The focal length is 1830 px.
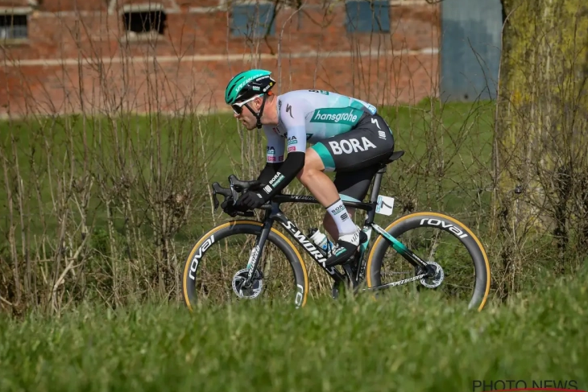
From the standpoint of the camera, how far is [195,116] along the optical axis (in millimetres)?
15079

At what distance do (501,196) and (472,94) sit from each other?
41.0m

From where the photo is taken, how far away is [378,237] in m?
12.2

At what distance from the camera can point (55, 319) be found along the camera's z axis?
11.1 metres

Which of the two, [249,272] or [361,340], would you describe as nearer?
[361,340]

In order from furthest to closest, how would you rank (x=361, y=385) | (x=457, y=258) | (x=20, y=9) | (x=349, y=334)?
(x=20, y=9) → (x=457, y=258) → (x=349, y=334) → (x=361, y=385)

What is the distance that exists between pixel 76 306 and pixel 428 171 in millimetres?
3092

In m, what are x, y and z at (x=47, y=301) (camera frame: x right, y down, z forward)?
(-1.86, 0.80, 13.84)

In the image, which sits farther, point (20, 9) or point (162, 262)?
point (20, 9)

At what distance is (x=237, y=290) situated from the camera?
1189 centimetres

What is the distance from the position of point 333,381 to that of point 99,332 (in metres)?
2.44

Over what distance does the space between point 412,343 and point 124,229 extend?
6.59 metres

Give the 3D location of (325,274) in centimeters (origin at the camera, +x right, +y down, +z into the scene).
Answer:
(25, 62, 1441)

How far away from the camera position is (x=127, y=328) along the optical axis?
10.0 metres

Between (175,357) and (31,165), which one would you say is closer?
(175,357)

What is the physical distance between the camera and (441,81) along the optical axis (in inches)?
593

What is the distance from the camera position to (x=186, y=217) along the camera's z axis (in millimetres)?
14485

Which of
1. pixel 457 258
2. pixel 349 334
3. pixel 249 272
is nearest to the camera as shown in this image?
pixel 349 334

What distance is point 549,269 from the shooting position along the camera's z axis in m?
14.4

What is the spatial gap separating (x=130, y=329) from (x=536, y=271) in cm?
500

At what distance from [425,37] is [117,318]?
4798 centimetres

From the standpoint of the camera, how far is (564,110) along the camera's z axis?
14.5 m

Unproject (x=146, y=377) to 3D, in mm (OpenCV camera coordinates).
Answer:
(-666, 817, 8227)
